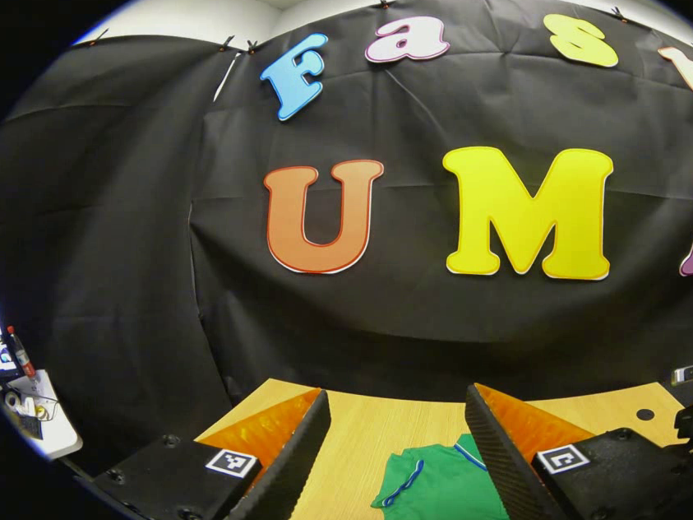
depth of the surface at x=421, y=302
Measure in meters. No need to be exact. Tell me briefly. The distance from the camera to the surface at x=421, y=302 is 0.51 meters.
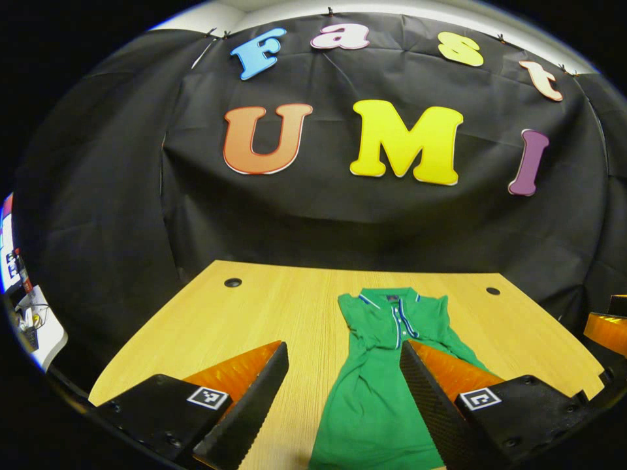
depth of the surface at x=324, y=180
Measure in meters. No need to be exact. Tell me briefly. The distance from the camera to the surface at x=324, y=180 is 0.62 meters.
